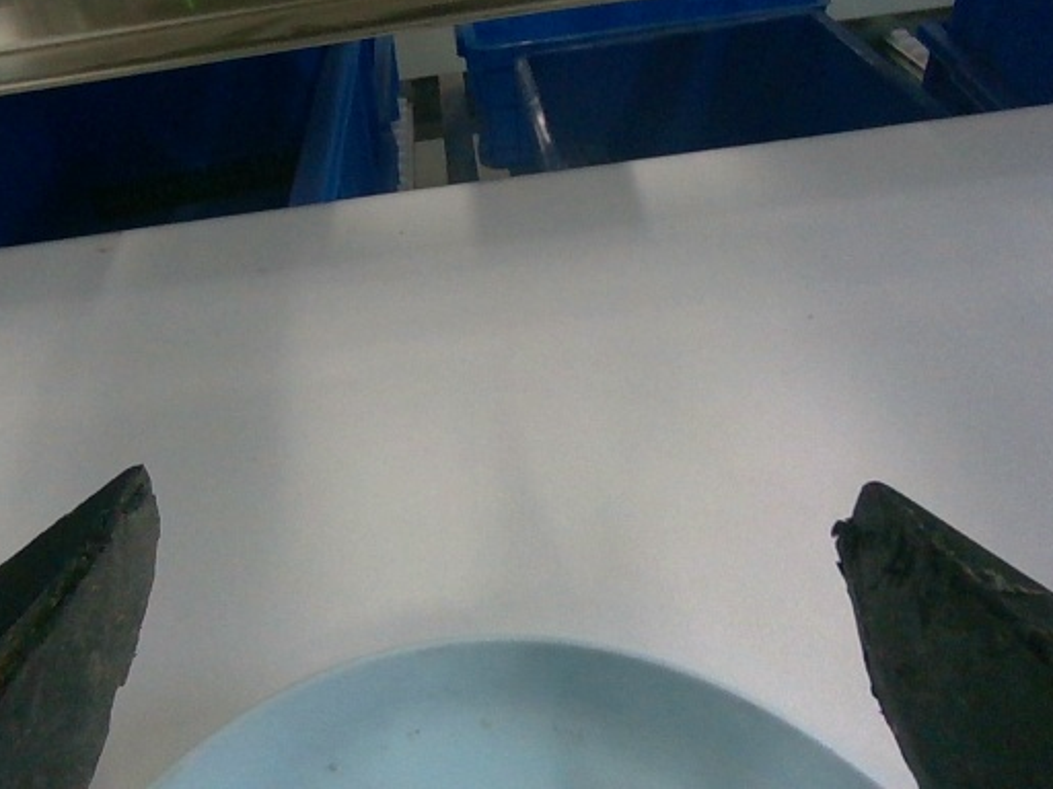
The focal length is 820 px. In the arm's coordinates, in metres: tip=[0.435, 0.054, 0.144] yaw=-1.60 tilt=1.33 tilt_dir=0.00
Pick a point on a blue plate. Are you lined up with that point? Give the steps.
Blue plate: at (513, 716)
Spot straight below the gripper: (533, 746)
Error right in the picture: about -0.003 m
Error up in the picture: about 0.005 m
Picture right, in the arm's axes = (cos(yaw), sin(yaw)) = (cos(-1.60), sin(-1.60)) = (-0.029, -1.000)
Picture up, in the arm's axes = (-sin(yaw), cos(yaw)) = (1.000, -0.029)
Move = error right * picture right + error up * picture up = -0.003 * (-0.029, -1.000) + 0.005 * (1.000, -0.029) = (0.005, 0.003) m
New position = tip + move = (0.435, 0.054) + (0.005, 0.003) = (0.440, 0.057) m
Distance to move = sqrt(0.005^2 + 0.003^2) = 0.006 m
Lined up (within 0.02 m)? 0.006 < 0.02, so yes
